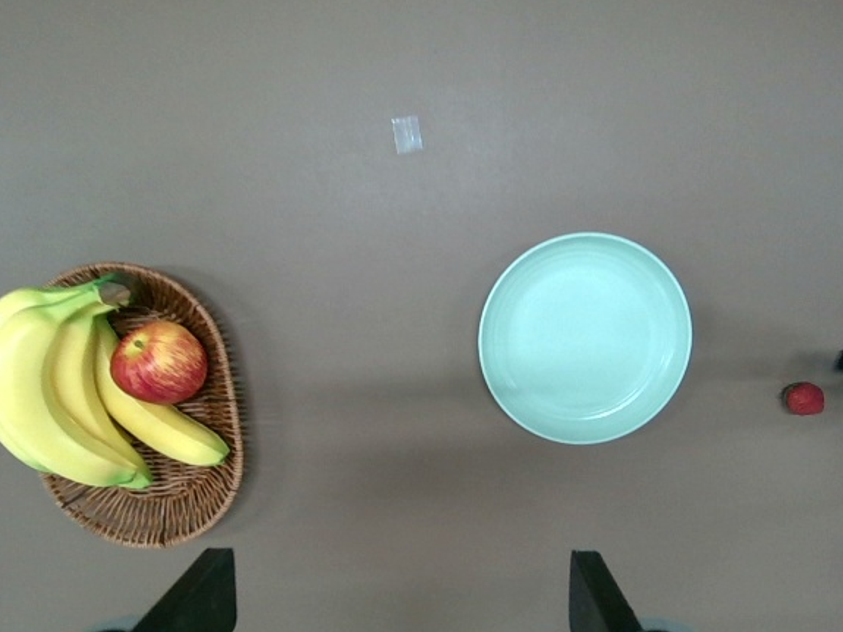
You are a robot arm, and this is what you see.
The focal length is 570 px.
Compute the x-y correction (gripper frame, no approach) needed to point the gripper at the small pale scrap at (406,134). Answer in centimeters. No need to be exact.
Shift 2 centimeters left and 23 centimeters up.
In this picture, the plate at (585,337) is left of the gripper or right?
It's right for the plate at (585,337).
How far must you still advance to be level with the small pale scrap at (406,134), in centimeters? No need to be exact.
About 38 centimeters, forward only.
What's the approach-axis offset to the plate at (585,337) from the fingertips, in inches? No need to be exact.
Around 15 inches forward.
